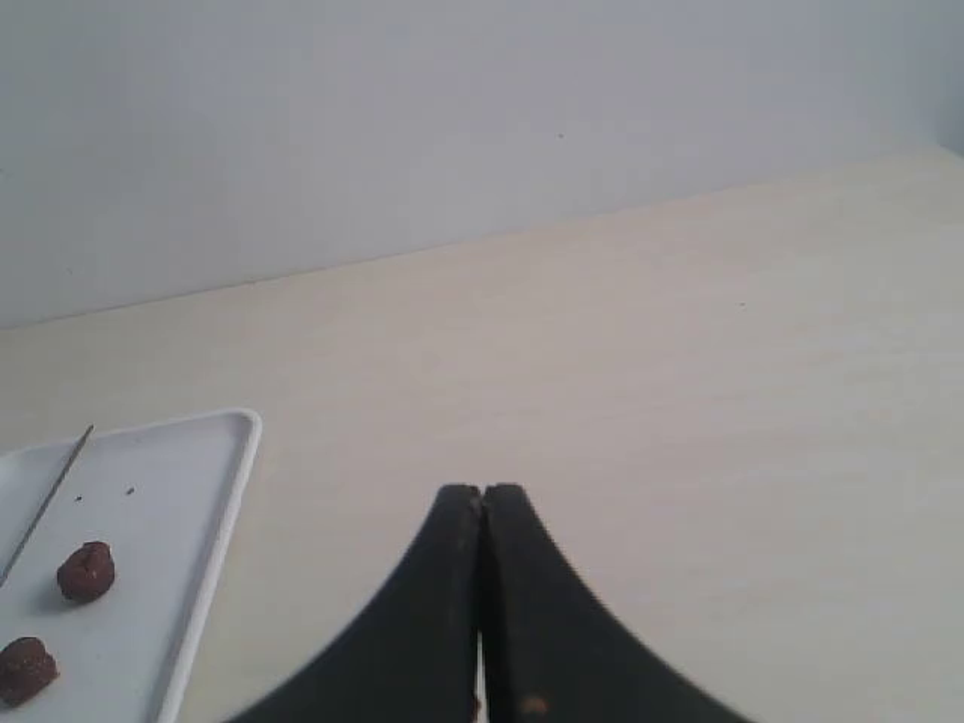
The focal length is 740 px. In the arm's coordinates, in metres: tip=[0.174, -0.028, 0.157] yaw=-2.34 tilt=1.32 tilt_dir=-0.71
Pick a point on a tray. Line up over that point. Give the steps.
Tray: at (211, 535)
Where the gripper would land: below the picture
Offset right in the picture: about -0.186 m
Offset up in the picture: about 0.188 m
Picture right, in the arm's axes = (cos(yaw), sin(yaw)) = (cos(-2.34), sin(-2.34)) = (-0.696, -0.718)
Picture up, in the arm's axes = (-sin(yaw), cos(yaw)) = (0.718, -0.696)
Move = offset right * picture right + offset up * picture up = -0.186 * (-0.696, -0.718) + 0.188 * (0.718, -0.696) = (0.264, 0.003) m
Goal = tip + move = (0.174, -0.028) + (0.264, 0.003) = (0.438, -0.025) m
Length of the move = sqrt(0.264^2 + 0.003^2) = 0.264 m
Lined up before moving (within 0.02 m)? 0.264 >= 0.02, so no
